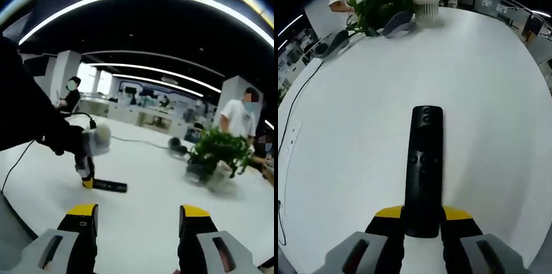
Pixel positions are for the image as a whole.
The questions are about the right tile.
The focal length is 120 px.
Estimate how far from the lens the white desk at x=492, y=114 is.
150 millimetres

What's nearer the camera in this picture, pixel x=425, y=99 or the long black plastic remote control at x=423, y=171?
The long black plastic remote control at x=423, y=171

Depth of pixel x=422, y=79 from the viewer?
186 millimetres

